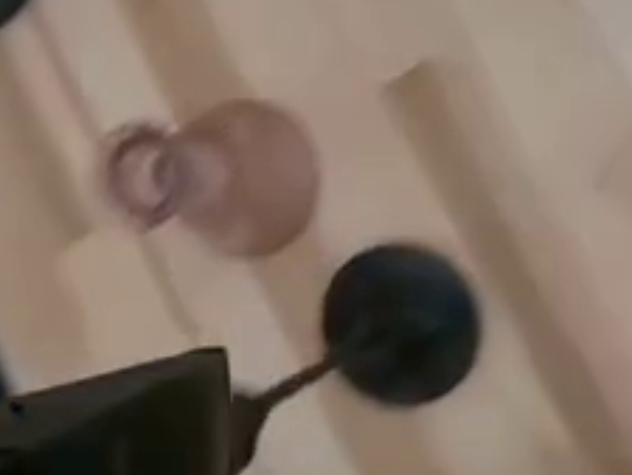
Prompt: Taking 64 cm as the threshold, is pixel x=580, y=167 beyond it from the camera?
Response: No.

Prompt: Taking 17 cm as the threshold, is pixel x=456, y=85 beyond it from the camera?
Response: Yes.

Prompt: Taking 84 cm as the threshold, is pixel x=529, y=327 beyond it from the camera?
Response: No.

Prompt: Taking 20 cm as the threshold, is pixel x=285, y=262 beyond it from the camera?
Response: Yes.

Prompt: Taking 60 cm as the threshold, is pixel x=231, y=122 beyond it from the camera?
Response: No.

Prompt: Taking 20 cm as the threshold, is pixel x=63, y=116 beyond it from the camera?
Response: Yes.

